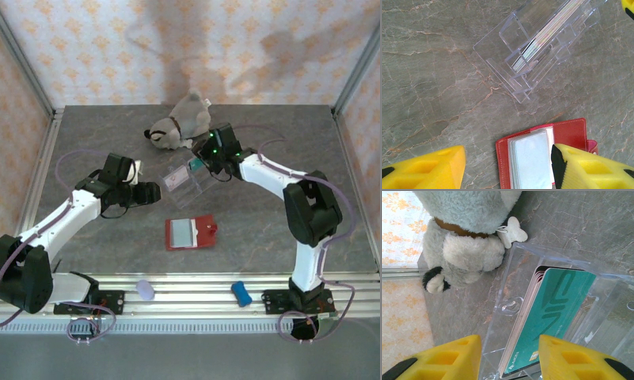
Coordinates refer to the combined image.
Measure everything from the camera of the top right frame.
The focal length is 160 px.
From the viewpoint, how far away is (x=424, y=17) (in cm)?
16.4

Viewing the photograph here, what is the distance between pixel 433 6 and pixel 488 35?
67 millimetres

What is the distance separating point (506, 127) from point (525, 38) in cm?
12.9

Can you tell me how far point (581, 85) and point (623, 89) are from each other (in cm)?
15.1

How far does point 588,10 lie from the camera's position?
0.29 meters

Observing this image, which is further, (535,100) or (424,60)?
(535,100)

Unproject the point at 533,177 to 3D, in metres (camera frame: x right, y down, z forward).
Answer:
(0.040, 0.119, 0.223)

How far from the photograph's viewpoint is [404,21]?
0.16 metres

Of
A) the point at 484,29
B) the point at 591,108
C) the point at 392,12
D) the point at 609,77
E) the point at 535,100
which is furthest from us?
the point at 609,77

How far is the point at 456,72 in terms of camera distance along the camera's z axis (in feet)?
0.60

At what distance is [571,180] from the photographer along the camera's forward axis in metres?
0.07

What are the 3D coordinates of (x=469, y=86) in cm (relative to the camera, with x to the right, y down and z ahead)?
(-4.4, -1.0, 19.0)

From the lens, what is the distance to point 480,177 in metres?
0.20

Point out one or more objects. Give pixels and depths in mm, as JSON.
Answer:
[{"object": "card holder", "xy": [571, 134], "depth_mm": 254}]

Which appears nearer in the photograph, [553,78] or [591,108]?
[553,78]

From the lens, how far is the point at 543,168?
232mm

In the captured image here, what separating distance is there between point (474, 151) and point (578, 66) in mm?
228

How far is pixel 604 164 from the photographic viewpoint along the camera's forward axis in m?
0.07
